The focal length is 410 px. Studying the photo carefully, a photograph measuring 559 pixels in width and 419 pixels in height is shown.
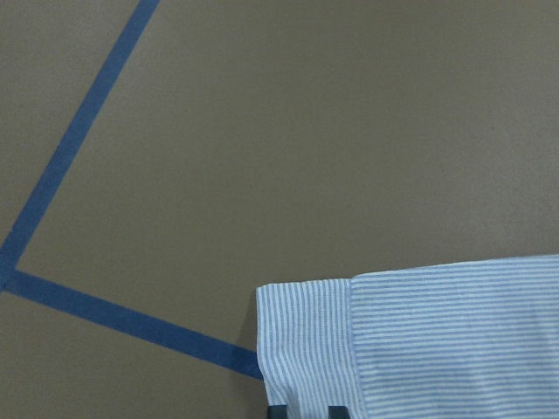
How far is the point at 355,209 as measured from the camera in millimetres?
203

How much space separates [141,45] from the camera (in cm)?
22.0

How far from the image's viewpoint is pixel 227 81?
0.218 metres

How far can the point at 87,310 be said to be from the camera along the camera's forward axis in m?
0.177

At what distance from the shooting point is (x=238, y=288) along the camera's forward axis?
7.31 inches

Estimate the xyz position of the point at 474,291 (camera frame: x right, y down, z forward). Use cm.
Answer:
(9.3, 3.8, 19.3)

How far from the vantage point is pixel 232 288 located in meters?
0.185

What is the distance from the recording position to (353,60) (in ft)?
0.757

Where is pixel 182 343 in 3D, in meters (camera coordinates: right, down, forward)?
(-0.042, 0.057, 0.176)

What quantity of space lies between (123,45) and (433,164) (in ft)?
0.584

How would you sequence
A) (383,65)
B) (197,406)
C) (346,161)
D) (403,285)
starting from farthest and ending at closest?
(383,65)
(346,161)
(403,285)
(197,406)

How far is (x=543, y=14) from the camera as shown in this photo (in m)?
0.256

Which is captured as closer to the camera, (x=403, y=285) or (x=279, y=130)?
(x=403, y=285)

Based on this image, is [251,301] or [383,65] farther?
[383,65]

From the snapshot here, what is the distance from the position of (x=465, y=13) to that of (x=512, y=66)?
4.4cm

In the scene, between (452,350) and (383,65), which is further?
(383,65)

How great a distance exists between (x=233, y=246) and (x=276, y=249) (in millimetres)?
20

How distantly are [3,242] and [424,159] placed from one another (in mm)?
207

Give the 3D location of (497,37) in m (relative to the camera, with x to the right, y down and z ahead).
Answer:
(0.132, -0.106, 0.246)

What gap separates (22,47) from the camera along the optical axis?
0.213 metres

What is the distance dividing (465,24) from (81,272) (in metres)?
0.256

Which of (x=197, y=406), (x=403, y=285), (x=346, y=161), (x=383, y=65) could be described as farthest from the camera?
(x=383, y=65)

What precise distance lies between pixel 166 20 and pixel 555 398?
27.0 cm
